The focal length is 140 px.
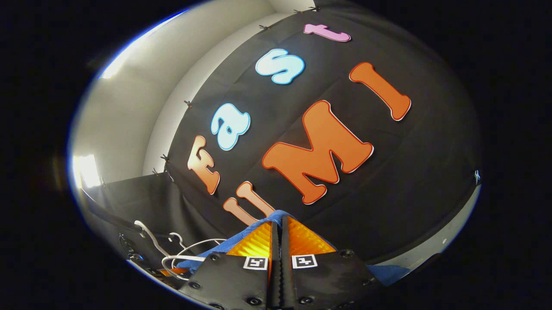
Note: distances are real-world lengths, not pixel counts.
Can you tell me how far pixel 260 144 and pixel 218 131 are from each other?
0.905 ft

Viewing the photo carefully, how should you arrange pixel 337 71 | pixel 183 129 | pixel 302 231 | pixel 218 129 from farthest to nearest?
1. pixel 183 129
2. pixel 218 129
3. pixel 337 71
4. pixel 302 231

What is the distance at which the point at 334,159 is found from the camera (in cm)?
50.0

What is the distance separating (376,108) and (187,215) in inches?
55.70

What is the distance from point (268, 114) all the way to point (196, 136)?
519 millimetres

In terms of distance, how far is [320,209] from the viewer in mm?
536

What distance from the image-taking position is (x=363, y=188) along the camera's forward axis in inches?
18.36

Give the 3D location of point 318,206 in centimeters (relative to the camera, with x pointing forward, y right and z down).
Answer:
(53.8, 17.7, 23.3)

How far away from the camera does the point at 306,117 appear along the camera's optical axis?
1.682 ft

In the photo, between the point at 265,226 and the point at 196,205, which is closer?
the point at 265,226

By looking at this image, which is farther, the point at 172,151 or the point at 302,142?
the point at 172,151

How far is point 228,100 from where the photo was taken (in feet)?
2.130

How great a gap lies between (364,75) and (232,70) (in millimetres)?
693

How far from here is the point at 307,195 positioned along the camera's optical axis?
549mm

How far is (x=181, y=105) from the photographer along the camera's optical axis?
2.765ft

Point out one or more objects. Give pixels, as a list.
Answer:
- blue cloth (236,238)
- rail (114,219)

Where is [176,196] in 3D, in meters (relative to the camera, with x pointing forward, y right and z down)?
(0.895, -0.845, 0.361)

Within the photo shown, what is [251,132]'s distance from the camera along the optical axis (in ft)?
2.008
